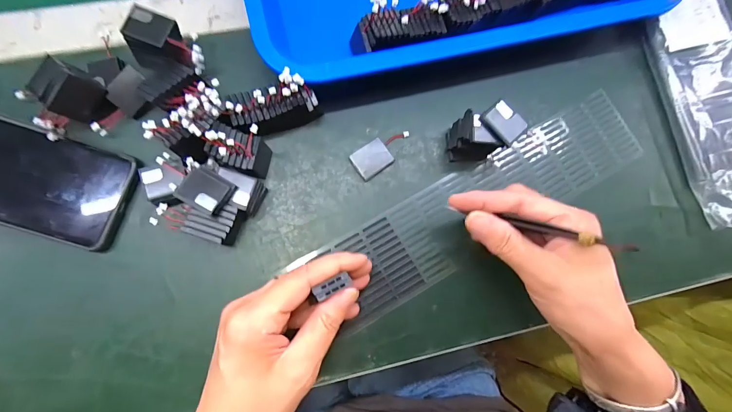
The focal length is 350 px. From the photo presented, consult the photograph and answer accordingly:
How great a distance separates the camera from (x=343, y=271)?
0.732 feet

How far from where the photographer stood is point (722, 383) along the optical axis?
0.40 m

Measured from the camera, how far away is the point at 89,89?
25.6cm

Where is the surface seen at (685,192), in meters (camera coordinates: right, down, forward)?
(0.288, -0.013, 0.315)

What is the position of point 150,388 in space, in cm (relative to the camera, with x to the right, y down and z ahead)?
(-15.7, 13.3, 25.5)

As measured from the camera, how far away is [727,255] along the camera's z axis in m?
0.31

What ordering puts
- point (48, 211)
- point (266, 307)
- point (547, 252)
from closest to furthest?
1. point (266, 307)
2. point (547, 252)
3. point (48, 211)

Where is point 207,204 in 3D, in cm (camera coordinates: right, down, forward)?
(-11.2, -0.1, 24.6)

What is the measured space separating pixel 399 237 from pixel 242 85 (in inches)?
7.52

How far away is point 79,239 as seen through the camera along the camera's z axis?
0.26 metres

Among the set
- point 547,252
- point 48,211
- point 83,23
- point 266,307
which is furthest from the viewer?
point 83,23

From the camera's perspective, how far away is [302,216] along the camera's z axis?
0.925 ft

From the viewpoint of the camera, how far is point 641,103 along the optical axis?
12.81 inches

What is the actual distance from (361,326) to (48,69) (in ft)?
0.98

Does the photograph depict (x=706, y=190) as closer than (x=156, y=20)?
No

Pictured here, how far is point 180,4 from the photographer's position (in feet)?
0.98

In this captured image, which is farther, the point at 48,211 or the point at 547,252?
the point at 48,211

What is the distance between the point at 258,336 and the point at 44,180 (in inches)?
8.23

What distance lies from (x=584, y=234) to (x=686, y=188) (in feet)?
0.64

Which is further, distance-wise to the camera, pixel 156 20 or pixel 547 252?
pixel 156 20

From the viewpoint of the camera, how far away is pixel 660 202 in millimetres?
312

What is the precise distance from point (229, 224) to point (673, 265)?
0.37 meters

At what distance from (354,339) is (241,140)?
174mm
